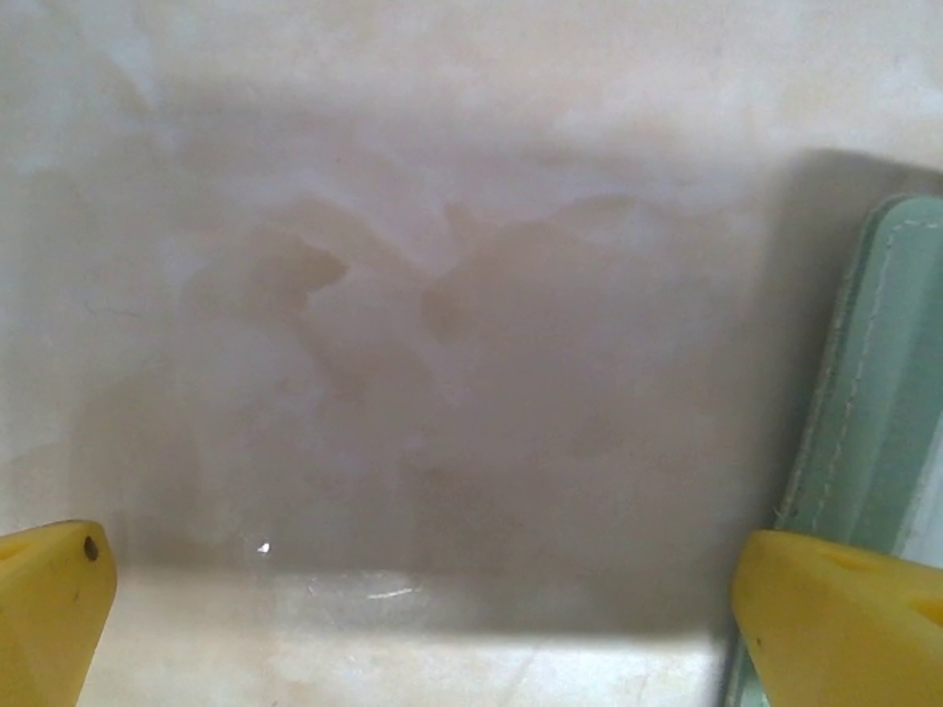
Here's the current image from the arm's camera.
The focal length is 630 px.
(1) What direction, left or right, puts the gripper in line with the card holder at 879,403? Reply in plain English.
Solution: Looks like right.
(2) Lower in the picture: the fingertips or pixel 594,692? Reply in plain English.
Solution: In the picture, pixel 594,692 appears lower than the fingertips.
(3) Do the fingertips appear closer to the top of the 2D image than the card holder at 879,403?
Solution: No.
